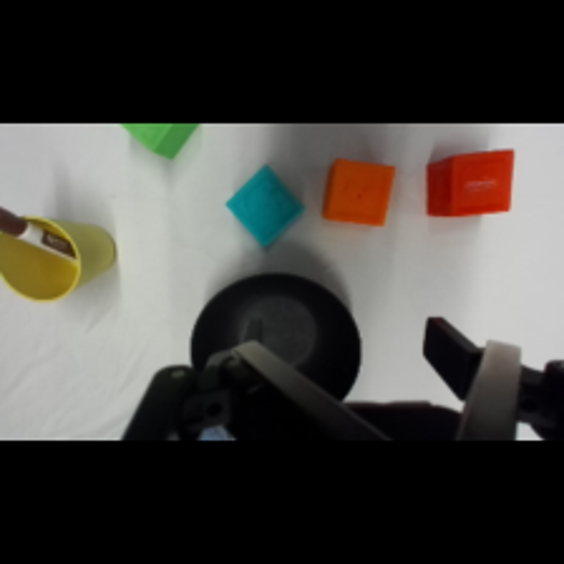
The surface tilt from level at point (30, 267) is 80 degrees.
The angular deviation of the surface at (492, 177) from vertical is 87 degrees.
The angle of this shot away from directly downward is 11 degrees.
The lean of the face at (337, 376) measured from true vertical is 22 degrees.
